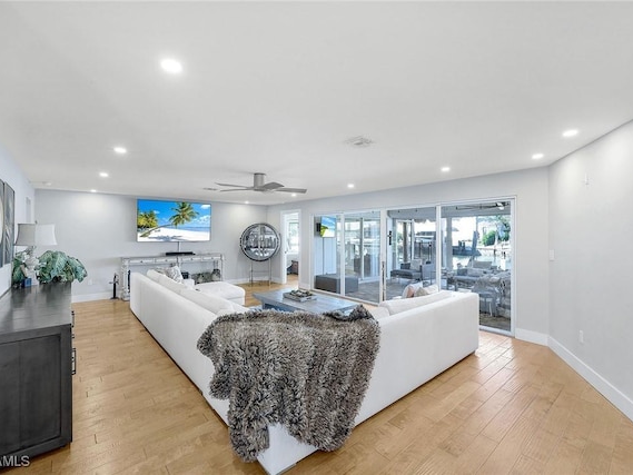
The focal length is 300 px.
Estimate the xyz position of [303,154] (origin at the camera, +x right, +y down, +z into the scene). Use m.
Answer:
(-0.15, -0.90, 3.28)

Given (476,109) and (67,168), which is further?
(67,168)

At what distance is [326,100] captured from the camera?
6.60 feet

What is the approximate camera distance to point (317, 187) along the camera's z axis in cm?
548

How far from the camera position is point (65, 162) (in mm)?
3598

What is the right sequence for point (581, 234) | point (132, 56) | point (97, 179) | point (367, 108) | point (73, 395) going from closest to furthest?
1. point (132, 56)
2. point (367, 108)
3. point (73, 395)
4. point (581, 234)
5. point (97, 179)

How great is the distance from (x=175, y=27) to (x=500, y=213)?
14.9 feet

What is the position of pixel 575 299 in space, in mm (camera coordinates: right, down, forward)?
(2722, 655, 3267)

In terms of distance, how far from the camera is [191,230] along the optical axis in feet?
24.2

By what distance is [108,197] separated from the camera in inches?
248

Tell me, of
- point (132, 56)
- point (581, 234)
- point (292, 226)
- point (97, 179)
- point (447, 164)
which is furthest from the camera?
point (292, 226)

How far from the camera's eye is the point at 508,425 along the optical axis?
226 cm

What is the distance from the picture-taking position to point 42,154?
3211mm

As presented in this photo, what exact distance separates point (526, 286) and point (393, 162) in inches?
96.6

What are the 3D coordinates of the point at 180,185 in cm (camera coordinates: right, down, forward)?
(-237, -91, 524)

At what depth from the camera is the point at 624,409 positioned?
2.44m

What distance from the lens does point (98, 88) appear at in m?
1.81

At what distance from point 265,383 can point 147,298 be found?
3.17 meters

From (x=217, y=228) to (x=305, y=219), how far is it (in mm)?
2339

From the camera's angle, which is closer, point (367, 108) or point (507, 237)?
point (367, 108)

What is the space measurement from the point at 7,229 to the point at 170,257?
13.2 feet

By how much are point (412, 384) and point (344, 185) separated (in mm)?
3429

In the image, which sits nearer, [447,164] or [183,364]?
[183,364]
